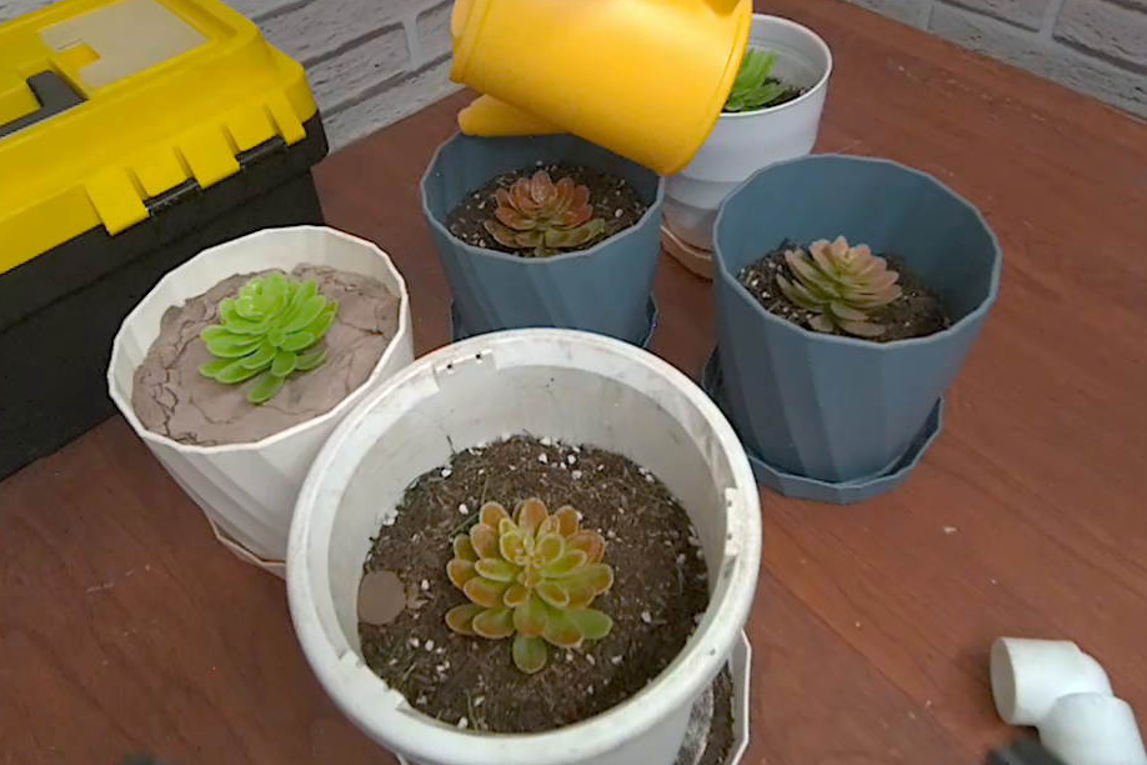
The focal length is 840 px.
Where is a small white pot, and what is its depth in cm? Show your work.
Location: (243, 481)
Edge pixels: (178, 483), (335, 230)
Size in pixels = sqrt((335 - 178)^2 + (483 - 230)^2) = 298 px
Physical size ≈ 14.2 cm
Depth = focal length * physical size / size in pixels = 840 * 14.2 / 298 = 40.0 cm
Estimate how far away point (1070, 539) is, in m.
0.44
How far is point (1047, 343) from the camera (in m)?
0.53
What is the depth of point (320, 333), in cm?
40.0
